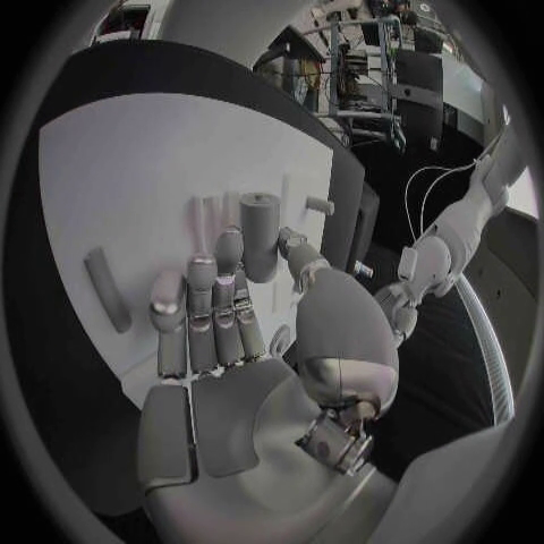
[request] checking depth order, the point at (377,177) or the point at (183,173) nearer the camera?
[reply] The point at (183,173).
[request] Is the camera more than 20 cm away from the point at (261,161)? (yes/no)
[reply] No.
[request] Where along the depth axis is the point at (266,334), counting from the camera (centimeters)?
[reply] 27.6 cm.
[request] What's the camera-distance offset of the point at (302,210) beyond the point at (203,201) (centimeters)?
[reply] 11.4 cm.
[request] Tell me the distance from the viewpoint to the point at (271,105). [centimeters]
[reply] 13.6 cm.
